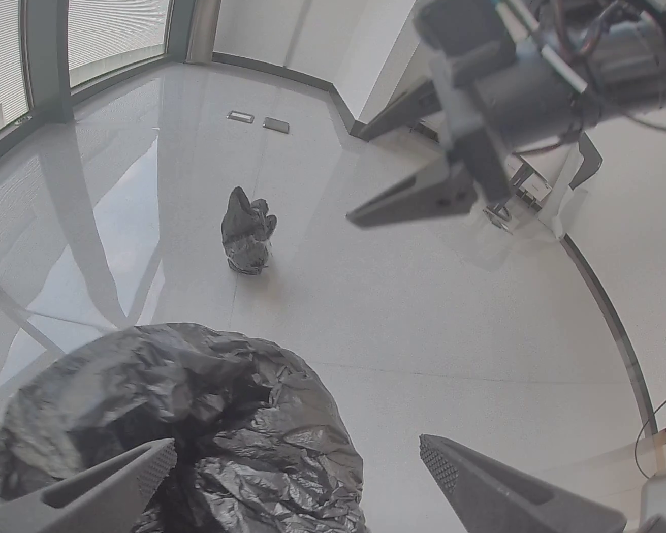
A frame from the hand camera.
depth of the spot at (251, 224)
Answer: About 0.422 metres.
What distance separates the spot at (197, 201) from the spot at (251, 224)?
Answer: About 0.294 metres.
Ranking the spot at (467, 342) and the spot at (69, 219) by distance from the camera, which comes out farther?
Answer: The spot at (467, 342) is deeper.
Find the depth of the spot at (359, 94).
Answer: Its depth is about 1.497 metres.
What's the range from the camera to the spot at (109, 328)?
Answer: Looks like 0.330 metres.
